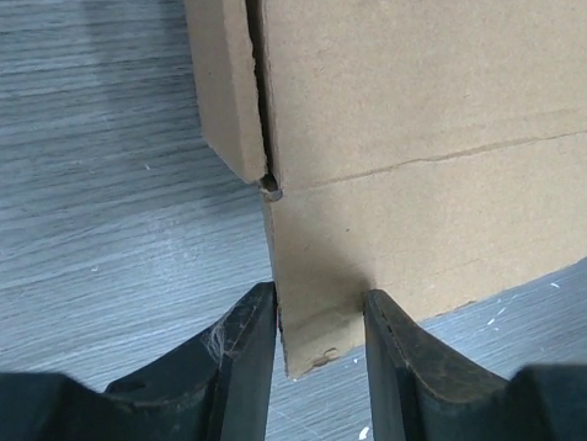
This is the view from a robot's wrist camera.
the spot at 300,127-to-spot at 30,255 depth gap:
5cm
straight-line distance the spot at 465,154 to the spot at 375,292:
5cm
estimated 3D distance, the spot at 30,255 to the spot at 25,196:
2cm
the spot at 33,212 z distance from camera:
16cm
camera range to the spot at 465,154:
14cm
